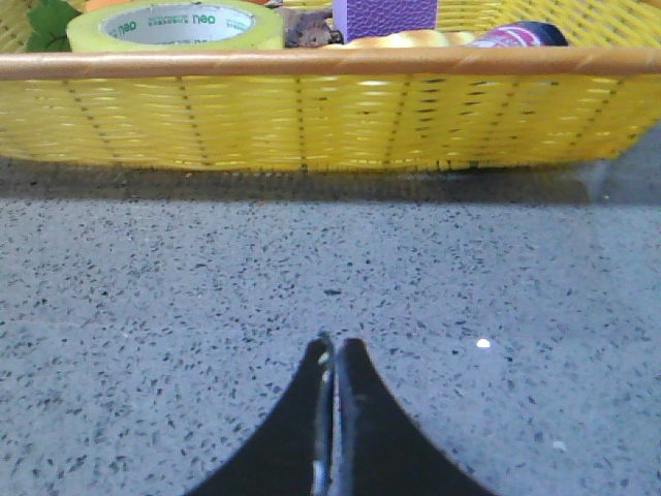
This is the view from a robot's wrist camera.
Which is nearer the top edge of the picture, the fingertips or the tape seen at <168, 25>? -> The tape seen at <168, 25>.
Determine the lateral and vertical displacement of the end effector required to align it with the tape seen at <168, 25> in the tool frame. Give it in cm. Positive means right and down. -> [-10, -8]
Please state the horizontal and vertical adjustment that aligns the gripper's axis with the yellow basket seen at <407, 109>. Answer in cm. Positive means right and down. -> [+3, -5]
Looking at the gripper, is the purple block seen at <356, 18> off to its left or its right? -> right
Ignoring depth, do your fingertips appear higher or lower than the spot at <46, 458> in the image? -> Higher.
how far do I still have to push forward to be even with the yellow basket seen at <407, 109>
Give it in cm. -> 11
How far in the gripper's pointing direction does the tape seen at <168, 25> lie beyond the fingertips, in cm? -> 23
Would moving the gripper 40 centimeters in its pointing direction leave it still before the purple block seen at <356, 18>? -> No.
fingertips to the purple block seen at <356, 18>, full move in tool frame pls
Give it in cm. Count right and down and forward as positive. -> [+2, -9, +25]
